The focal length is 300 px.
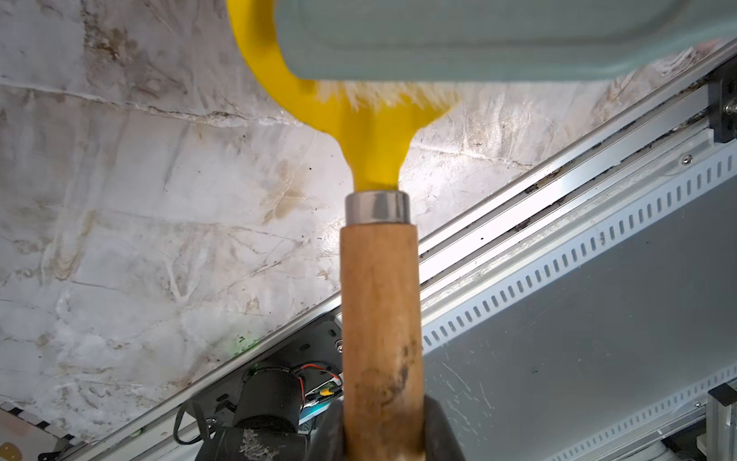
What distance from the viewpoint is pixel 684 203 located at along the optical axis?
30.9 centimetres

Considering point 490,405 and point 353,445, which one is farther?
point 490,405

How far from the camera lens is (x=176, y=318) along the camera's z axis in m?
0.306

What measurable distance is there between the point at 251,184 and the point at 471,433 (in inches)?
17.05

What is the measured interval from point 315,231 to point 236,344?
0.490ft

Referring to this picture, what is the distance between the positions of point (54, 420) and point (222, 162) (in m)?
0.342

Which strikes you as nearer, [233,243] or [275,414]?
[233,243]

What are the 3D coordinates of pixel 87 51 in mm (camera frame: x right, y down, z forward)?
(-188, -112, 220)

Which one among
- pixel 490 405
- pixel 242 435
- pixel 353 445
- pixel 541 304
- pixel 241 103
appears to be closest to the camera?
pixel 353 445

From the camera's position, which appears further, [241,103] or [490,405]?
[490,405]

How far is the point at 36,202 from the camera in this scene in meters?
0.254

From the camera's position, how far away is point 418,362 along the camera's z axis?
0.252ft

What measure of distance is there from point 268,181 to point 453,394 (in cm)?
33.5

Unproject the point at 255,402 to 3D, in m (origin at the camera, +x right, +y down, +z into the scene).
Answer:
(-0.113, 0.163, 0.305)

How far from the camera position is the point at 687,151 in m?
0.285

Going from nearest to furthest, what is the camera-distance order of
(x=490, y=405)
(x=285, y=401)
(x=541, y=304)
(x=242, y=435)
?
1. (x=242, y=435)
2. (x=285, y=401)
3. (x=541, y=304)
4. (x=490, y=405)

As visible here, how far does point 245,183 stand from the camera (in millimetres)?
262

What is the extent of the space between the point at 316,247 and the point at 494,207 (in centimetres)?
17.8

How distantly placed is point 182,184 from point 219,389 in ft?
0.689

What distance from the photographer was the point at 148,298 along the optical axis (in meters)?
0.294

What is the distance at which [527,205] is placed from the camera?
29.5 centimetres

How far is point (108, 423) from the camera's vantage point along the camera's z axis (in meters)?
0.350

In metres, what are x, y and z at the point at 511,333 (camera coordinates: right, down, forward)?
(0.176, 0.118, 0.356)
